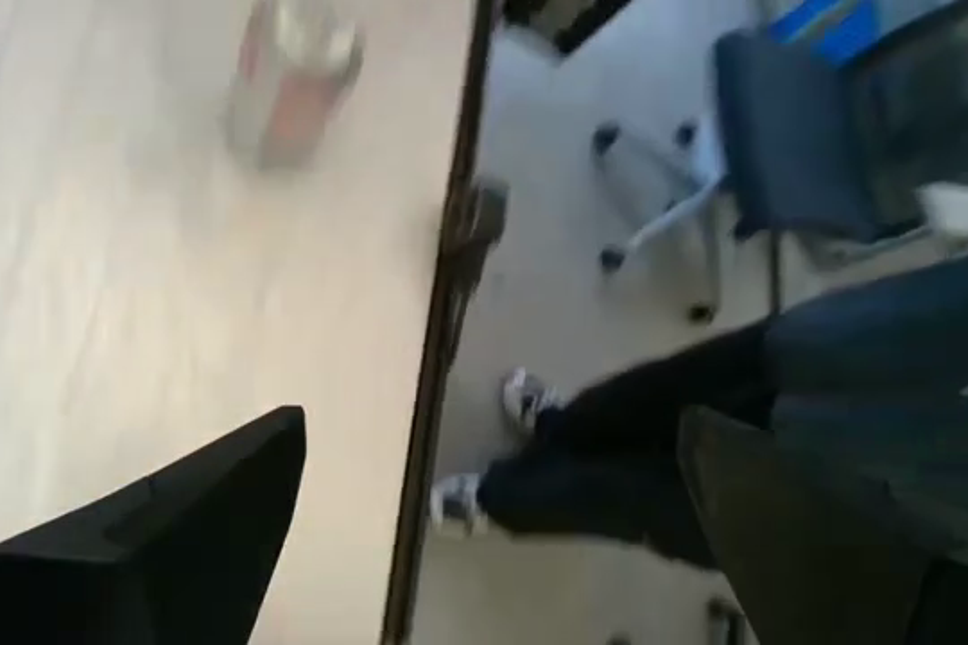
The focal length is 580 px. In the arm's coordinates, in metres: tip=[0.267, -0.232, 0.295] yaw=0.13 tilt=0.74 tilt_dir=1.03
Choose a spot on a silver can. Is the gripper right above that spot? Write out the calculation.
Silver can: at (300, 51)
Where the gripper would land: (217, 444)
Error right in the picture: about 0.008 m
Error up in the picture: about 0.205 m
Picture right, in the arm's axes = (cos(yaw), sin(yaw)) = (cos(0.13), sin(0.13)) = (0.992, 0.130)
Picture up, in the arm's axes = (-sin(yaw), cos(yaw)) = (-0.130, 0.992)
Move = error right * picture right + error up * picture up = 0.008 * (0.992, 0.130) + 0.205 * (-0.130, 0.992) = (-0.019, 0.204) m
New position = tip + move = (0.267, -0.232) + (-0.019, 0.204) = (0.248, -0.028) m
Distance to move = sqrt((-0.019)^2 + 0.204^2) = 0.205 m
Lined up (within 0.02 m)? 0.205 >= 0.02, so no
